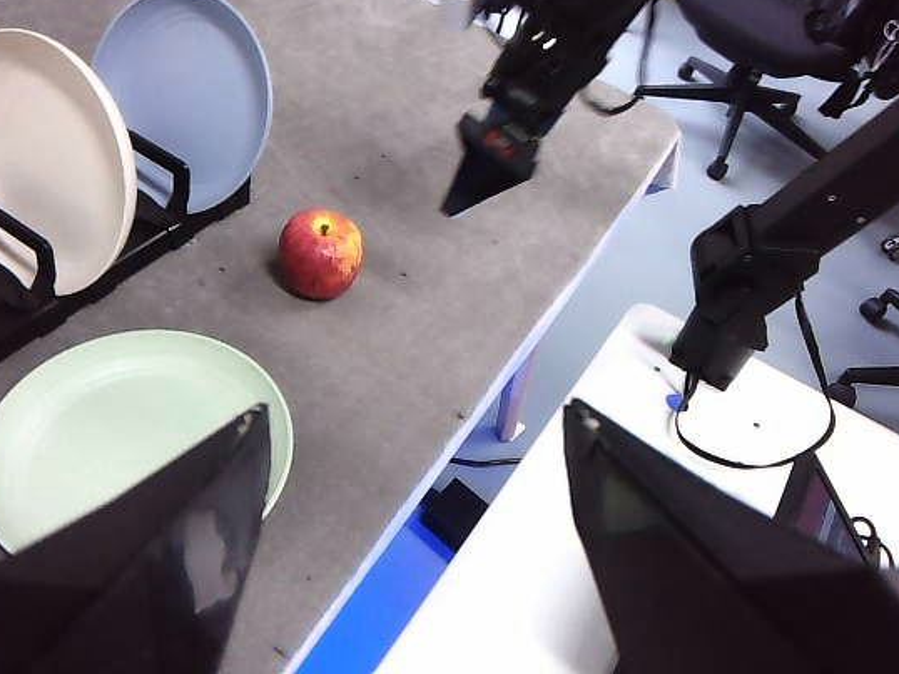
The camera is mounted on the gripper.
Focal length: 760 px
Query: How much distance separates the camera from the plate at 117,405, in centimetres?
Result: 55.3
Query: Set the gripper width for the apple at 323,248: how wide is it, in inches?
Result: 2.8
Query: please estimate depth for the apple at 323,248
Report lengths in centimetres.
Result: 62.5
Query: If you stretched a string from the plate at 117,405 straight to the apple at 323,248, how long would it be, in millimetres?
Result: 196
